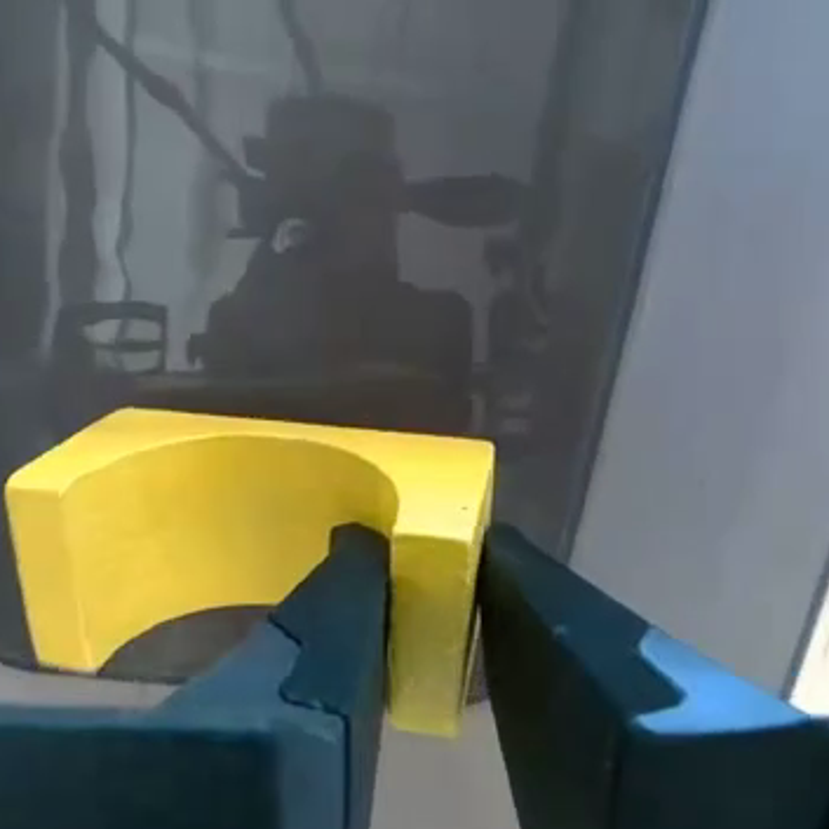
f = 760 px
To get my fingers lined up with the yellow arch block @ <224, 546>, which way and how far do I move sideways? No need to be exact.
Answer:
Roughly 3 centimeters to the left for the yellow arch block @ <224, 546>.
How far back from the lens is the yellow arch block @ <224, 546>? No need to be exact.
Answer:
That's 12 centimeters.
